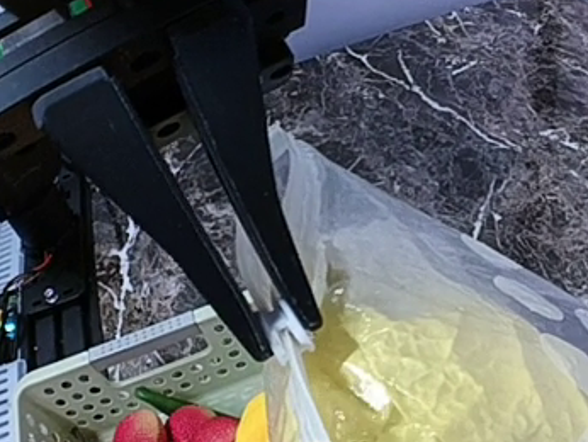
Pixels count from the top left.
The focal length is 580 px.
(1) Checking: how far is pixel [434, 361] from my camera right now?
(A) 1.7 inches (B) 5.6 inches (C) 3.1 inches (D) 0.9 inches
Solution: B
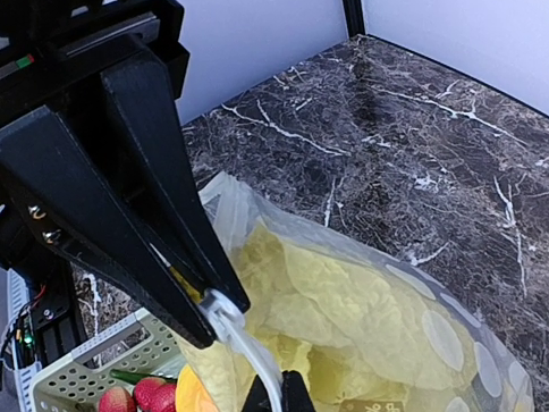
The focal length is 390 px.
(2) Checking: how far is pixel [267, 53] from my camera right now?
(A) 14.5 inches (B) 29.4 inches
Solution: B
